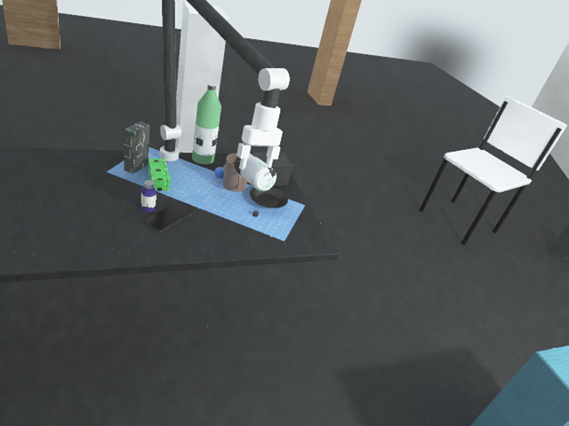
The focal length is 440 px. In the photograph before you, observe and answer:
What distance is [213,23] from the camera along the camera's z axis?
1.25 meters

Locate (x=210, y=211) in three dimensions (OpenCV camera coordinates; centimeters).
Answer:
(-25.3, -0.5, 149.0)

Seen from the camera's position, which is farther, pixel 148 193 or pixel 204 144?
pixel 204 144

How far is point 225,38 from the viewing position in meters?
1.23

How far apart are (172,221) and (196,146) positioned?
415 mm

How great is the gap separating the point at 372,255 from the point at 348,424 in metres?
1.10

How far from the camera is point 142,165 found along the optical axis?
1606 millimetres

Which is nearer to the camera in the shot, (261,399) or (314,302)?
(261,399)

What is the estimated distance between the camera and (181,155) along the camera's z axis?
174.5 centimetres

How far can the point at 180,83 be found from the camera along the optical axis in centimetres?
273.0

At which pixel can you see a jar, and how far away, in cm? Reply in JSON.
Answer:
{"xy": [257, 173], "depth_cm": 117.8}

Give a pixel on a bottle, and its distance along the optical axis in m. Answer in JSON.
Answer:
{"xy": [206, 127], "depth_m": 1.635}

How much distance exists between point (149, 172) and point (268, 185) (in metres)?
0.56

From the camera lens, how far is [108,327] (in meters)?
1.81

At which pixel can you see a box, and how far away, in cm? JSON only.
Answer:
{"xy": [159, 174], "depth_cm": 152.1}

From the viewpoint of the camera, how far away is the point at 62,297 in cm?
187.7

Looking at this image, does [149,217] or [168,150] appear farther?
[168,150]

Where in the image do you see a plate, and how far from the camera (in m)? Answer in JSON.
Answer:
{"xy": [269, 198], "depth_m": 1.626}

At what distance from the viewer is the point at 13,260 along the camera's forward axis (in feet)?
3.75

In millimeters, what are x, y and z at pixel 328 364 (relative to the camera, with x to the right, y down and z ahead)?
(191, 658, 1895)

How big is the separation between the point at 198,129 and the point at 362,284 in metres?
1.25
